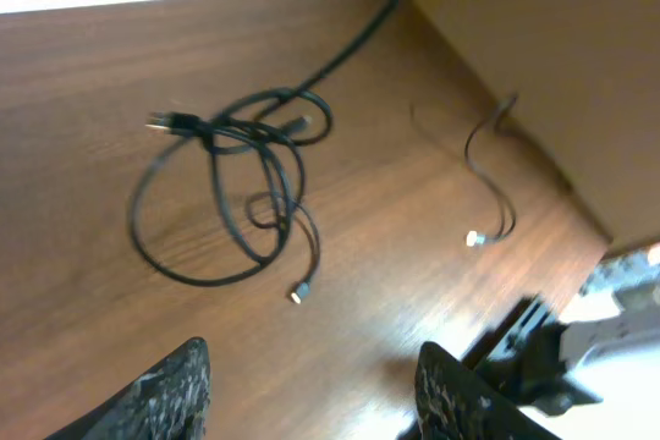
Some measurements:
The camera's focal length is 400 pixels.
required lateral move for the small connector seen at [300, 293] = left
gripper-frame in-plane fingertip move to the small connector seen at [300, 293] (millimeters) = left by 27; down by 235
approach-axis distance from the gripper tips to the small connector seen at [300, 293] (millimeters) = 343
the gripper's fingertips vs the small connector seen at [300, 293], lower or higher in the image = lower
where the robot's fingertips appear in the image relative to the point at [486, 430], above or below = above
